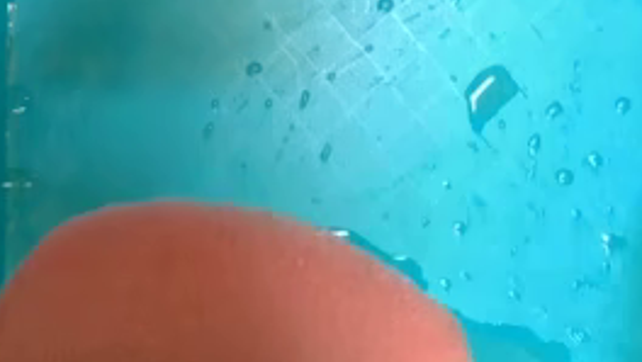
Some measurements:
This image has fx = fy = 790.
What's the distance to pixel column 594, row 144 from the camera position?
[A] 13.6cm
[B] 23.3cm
[B]
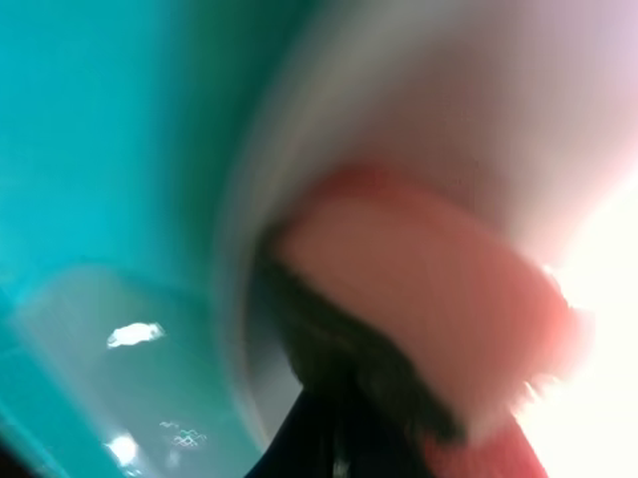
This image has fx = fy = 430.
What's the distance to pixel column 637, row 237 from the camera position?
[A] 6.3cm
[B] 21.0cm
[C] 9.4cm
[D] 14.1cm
[C]
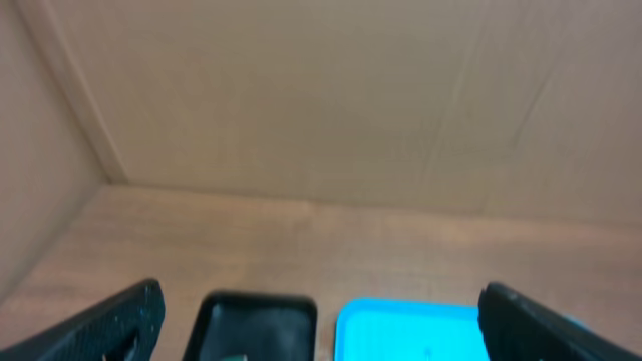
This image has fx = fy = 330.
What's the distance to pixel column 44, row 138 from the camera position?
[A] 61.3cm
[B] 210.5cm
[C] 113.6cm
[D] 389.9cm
[A]
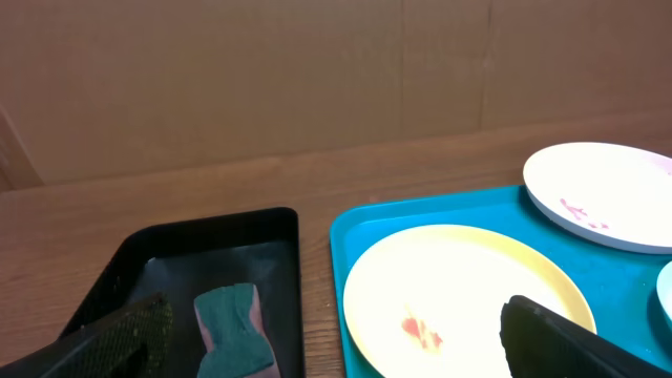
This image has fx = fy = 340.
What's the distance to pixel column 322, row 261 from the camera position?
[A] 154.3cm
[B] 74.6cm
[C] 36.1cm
[C]
